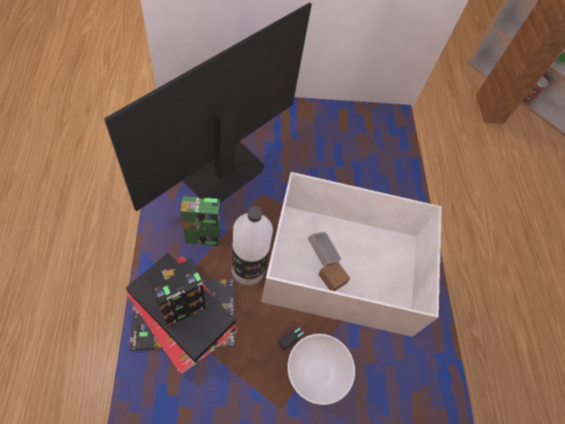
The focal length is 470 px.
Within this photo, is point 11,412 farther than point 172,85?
Yes

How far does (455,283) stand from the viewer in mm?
2033

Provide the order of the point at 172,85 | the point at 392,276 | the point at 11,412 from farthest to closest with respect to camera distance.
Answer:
the point at 11,412, the point at 392,276, the point at 172,85

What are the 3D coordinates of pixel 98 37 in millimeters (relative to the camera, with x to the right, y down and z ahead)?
(-997, -944, 2519)

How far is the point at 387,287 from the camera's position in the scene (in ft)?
4.124

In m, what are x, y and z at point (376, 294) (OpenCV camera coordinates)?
(0.251, 0.221, 1.244)

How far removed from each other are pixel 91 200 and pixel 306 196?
3.857ft

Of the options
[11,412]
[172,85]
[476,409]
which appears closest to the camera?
[172,85]

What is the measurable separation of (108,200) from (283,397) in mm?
1318

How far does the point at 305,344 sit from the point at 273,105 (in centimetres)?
66.7

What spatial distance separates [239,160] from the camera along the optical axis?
55.13 inches

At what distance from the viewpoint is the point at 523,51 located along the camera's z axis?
2.188 meters

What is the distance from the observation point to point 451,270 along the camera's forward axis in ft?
6.759

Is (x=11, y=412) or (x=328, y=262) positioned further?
(x=11, y=412)

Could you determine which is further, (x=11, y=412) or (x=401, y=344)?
(x=11, y=412)

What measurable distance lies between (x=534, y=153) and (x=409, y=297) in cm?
165.0

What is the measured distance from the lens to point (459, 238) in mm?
2148

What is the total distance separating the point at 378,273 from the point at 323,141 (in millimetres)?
463

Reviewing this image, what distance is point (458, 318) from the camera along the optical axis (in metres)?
1.954

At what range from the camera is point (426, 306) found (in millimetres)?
1128

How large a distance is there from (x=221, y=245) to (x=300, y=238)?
0.221 metres

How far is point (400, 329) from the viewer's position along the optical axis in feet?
3.851

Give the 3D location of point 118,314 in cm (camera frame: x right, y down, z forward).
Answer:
(-63.6, 39.9, 180.6)
